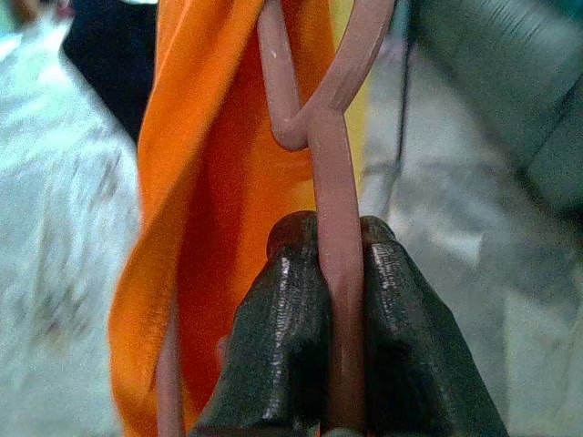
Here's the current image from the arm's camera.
Prompt: Find the real distance, not the image one, between the spot at x=492, y=335 and the spot at x=77, y=356. Roughly is fine. Reply in plain English.
Response: ~970mm

Prompt: Find the real distance, not the image one, between the spot at x=334, y=270 and the spot at x=512, y=240. Roughly is fine. Reply in plain English.
Response: ~1113mm

Prompt: Find the real distance, not the image one, between the spot at x=501, y=41 and the spot at x=236, y=322. Roughly is fine. Reply in plain English.
Response: ~1261mm

